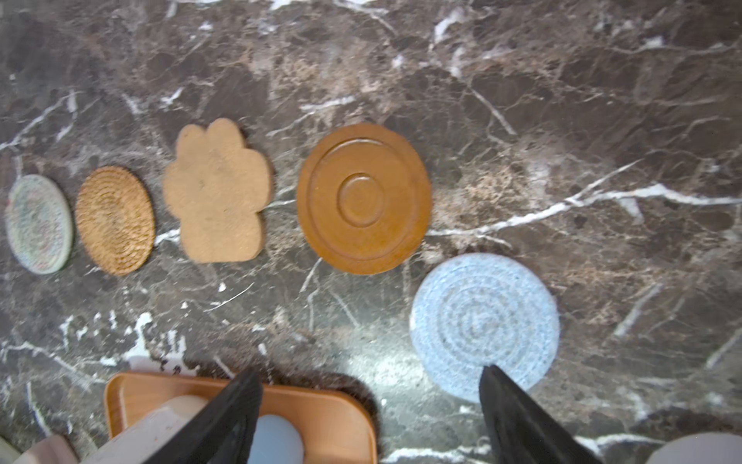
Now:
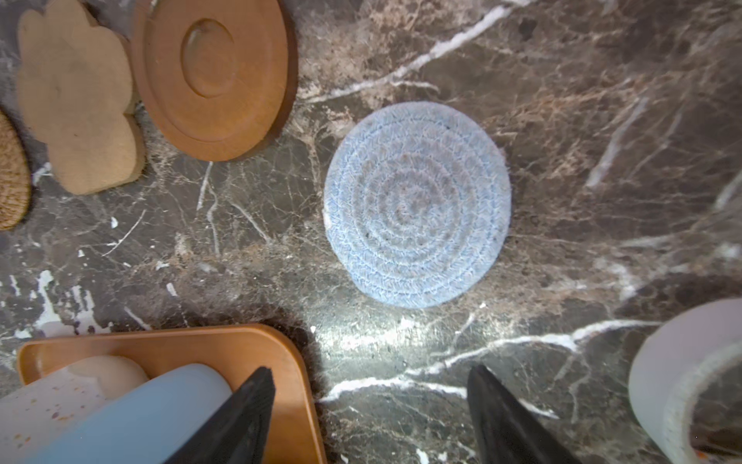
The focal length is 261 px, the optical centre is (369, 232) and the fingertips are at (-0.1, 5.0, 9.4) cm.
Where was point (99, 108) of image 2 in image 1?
[235, 204]
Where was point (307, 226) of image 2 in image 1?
[392, 321]
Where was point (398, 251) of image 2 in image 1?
[468, 357]
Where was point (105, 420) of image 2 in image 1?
out of view
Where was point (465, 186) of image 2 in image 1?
[526, 320]
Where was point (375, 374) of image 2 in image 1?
[431, 446]
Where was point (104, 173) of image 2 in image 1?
[227, 252]
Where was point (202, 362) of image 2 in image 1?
[281, 414]
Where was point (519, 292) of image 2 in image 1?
[557, 401]
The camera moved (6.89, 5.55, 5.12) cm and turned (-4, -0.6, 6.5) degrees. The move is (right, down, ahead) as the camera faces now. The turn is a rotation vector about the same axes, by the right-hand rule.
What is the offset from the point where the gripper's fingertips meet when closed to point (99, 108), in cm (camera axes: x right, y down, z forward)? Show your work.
Same point in image 1: (235, 204)
Lens distortion: small
Corrected for the turn = (235, 204) rotated by (4, 0.6, -6.5) degrees = (234, 201)
Shift in x = 234 − 99 = 135 px
Pixels from centre = 234 − 369 = -135 px
Depth = (focal length × move right − pixels from centre × move ahead) ÷ shift = (261 × 6.89 − (-135) × 5.12) ÷ 135 = (1798.29 − (-691.2)) ÷ 135 = 2489.49 ÷ 135 = 18.4 cm
Right of the camera ≈ -19.1 cm
Down from the camera ≈ -8.2 cm
Offset = (right, down, depth) − fingertips = (-19.1, -8.2, 18.4) − (-0.1, 5.0, 9.4) = (-19.0, -13.2, 9.0) cm
Is that point where the fingertips would close? no
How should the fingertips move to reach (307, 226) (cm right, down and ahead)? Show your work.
Same point in image 1: (392, 321)
Lens distortion: small
Corrected for the turn = (392, 321) rotated by (4, 0.6, -6.5) degrees = (403, 298)
Shift in x = 403 − 307 = 96 px
Pixels from centre = 403 − 369 = 34 px
Depth = (focal length × move right − pixels from centre × move ahead) ÷ shift = (261 × 6.89 − 34 × 5.12) ÷ 96 = (1798.29 − 174.08) ÷ 96 = 1624.21 ÷ 96 = 16.9 cm
Right of the camera = (x − centre x) × depth ÷ focal length = (307 − 369) × 16.9 ÷ 261 = -4.0 cm
Down from the camera = (y − centre y) × depth ÷ focal length = (226 − 232) × 16.9 ÷ 261 = -0.4 cm
Offset = (right, down, depth) − fingertips = (-4.0, -0.4, 16.9) − (-0.1, 5.0, 9.4) = (-3.9, -5.4, 7.5) cm
Is that point where the fingertips would close? no
